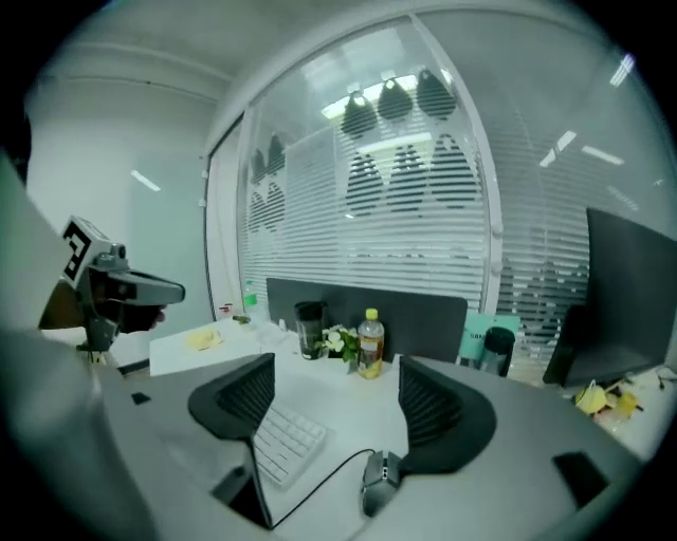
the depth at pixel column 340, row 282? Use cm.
60.0 centimetres
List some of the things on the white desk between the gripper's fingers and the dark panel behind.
Keyboard, computer mouse, bottle, dark cup, white flowers with green leaves
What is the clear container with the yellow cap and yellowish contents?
It is a bottle of drink.
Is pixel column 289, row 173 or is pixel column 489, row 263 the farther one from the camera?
pixel column 289, row 173
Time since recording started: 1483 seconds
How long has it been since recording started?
It has been 1483 seconds since recording started.
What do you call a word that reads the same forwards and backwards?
It is called a palindrome.
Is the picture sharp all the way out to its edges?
No, the edges are blurry and darken to black in the corners.
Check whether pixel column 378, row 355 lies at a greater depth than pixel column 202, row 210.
no
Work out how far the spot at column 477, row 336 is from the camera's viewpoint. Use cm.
32.2 centimetres
